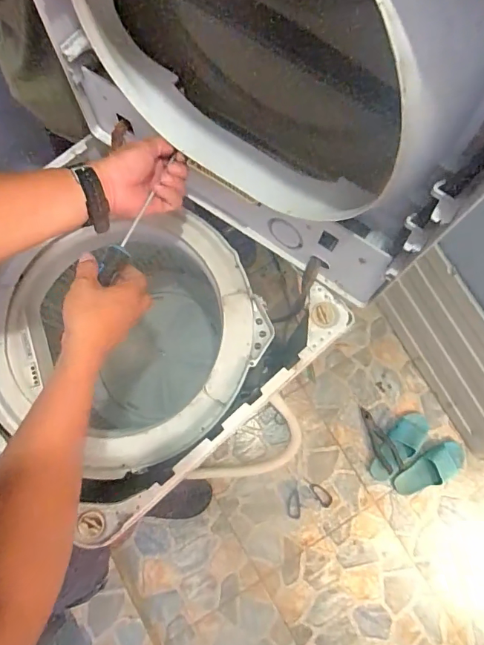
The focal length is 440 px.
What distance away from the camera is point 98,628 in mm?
1160

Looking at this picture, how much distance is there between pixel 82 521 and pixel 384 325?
1121 millimetres

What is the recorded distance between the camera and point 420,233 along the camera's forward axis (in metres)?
0.45

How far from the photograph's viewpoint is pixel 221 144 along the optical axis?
0.57 m

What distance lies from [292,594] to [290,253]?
1089mm

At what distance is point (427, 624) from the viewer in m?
1.23

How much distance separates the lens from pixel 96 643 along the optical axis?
1.17 meters

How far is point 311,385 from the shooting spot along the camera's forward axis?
1.43 metres

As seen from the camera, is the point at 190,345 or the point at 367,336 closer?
the point at 190,345

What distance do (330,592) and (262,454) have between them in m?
0.42

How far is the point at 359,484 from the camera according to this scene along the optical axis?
4.323ft

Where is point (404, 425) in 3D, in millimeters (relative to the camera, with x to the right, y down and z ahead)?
(498, 318, 1336)

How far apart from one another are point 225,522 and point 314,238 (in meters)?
1.02

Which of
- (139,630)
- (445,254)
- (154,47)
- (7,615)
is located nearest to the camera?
(7,615)

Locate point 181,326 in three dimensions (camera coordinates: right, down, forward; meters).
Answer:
(-0.149, 0.010, 1.076)

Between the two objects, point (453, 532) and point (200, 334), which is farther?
point (453, 532)

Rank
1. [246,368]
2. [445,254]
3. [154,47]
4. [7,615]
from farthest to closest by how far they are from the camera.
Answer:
[445,254], [246,368], [154,47], [7,615]

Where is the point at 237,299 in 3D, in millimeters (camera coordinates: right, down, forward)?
(-6, -37, 692)

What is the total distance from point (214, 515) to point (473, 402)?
32.21 inches

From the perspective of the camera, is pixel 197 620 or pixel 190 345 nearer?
pixel 190 345

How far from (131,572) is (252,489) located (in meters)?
0.42

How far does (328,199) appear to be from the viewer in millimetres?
511

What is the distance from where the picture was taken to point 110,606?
46.29 inches
